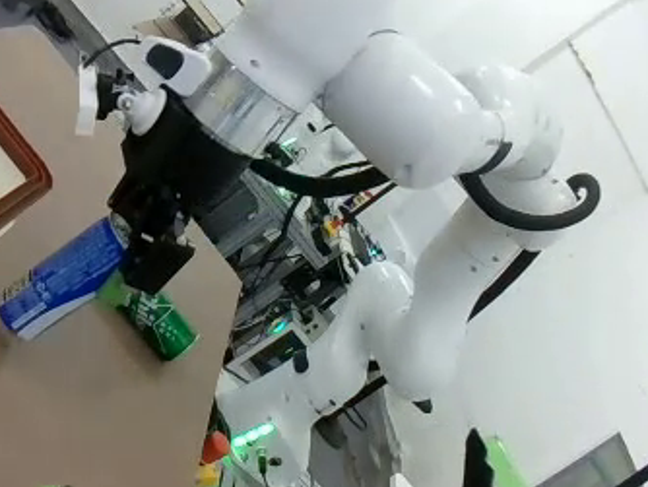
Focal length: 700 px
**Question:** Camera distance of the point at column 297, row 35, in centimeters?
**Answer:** 49.9 centimeters

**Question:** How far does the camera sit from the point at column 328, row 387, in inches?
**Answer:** 43.6 inches

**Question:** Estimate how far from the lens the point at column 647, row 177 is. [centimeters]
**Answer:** 460.0 centimeters

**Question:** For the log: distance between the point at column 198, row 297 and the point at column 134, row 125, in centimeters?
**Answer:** 55.3 centimeters

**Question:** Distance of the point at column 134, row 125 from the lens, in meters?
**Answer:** 0.525 meters

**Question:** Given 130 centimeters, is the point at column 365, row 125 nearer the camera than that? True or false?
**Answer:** true

